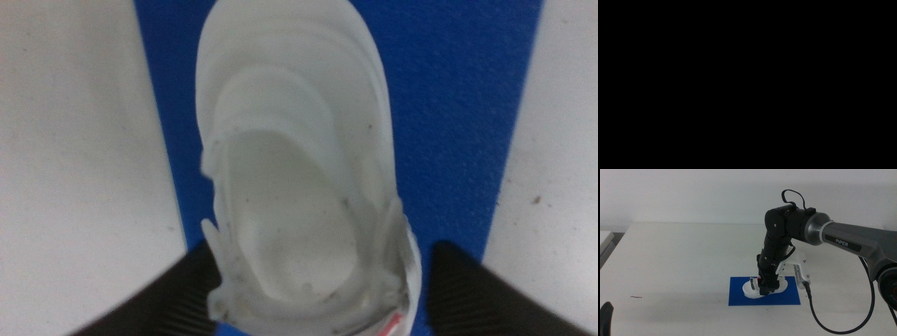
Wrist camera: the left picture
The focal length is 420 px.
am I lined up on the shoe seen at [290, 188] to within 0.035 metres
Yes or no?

yes

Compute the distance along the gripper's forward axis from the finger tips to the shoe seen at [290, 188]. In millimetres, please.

18 millimetres

